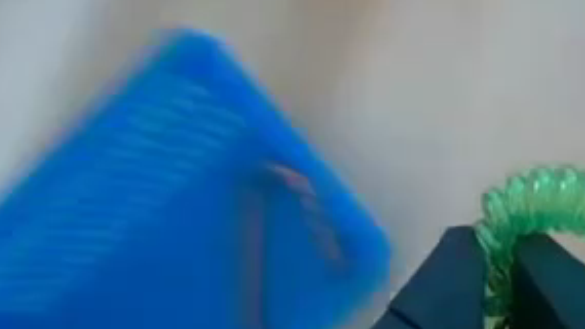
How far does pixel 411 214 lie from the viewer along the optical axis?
25.5cm

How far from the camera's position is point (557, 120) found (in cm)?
24.1

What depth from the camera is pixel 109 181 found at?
0.891 feet

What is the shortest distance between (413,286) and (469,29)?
0.207 m

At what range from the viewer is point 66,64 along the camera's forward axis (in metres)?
0.344

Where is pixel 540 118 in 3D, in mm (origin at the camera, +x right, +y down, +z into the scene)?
(95, -18, 244)

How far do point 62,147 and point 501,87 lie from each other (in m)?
0.162

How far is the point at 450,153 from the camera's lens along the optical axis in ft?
0.836

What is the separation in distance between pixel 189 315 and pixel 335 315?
0.320 feet

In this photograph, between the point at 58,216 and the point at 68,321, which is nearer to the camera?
the point at 58,216

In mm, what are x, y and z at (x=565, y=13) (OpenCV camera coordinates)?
(109, -61, 250)

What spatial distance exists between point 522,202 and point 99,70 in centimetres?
27.2

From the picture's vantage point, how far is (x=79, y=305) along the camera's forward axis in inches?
11.82

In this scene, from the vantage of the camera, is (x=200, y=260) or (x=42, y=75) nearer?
(x=200, y=260)

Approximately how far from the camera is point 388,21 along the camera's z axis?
0.282 metres

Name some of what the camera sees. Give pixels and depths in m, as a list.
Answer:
- blue tray [157, 249]: 0.293 m

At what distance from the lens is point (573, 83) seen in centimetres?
24.2

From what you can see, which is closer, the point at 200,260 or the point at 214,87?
the point at 214,87
